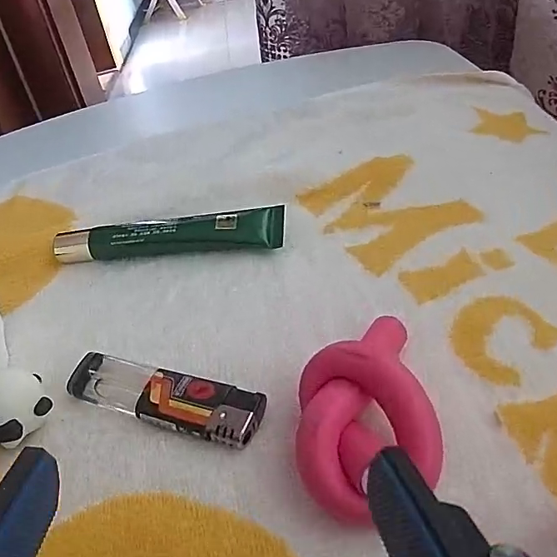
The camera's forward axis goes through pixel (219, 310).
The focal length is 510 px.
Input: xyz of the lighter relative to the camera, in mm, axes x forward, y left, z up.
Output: [190, 16, -30]
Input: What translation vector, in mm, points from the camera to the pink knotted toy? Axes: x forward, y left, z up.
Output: [163, -49, -33]
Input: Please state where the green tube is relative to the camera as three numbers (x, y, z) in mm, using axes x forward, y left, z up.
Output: [257, 19, 43]
